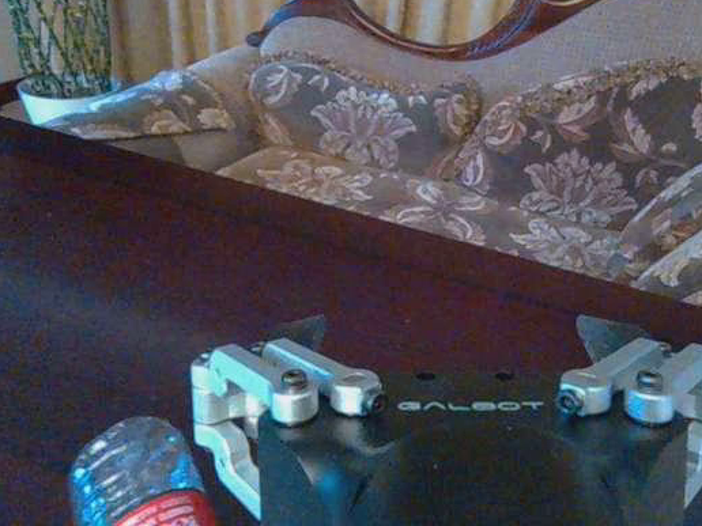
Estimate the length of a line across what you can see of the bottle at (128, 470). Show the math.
True size ≈ 7.1 cm
Edge pixels: (71, 470), (196, 470)
Size in pixels = 196 − 71 = 125 px
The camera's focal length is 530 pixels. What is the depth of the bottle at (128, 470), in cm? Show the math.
Distance from the camera = focal length × true size / size in pixels = 530 × 7.1 / 125 = 30.1 cm
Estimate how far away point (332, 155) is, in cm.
161.6
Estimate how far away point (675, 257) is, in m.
1.045
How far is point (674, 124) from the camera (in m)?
1.347
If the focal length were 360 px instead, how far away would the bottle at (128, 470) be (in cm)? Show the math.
Distance from the camera = focal length × true size / size in pixels = 360 × 7.1 / 125 = 20.4 cm
